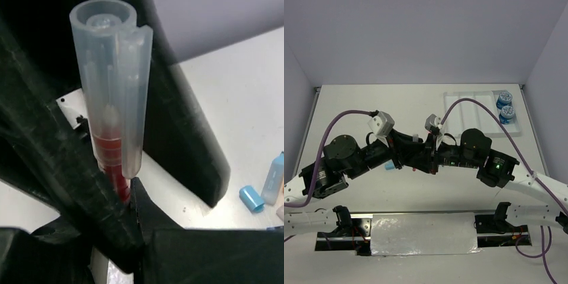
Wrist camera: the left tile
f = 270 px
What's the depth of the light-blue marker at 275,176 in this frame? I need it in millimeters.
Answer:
Maybe 447 mm.
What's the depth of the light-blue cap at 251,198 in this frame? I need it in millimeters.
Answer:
Maybe 434 mm.
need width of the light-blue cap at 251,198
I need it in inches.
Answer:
Around 1.1 in across.
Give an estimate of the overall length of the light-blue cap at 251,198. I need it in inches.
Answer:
About 1.8 in, I think.
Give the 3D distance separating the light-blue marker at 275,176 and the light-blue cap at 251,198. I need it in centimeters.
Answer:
About 6.0 cm apart.
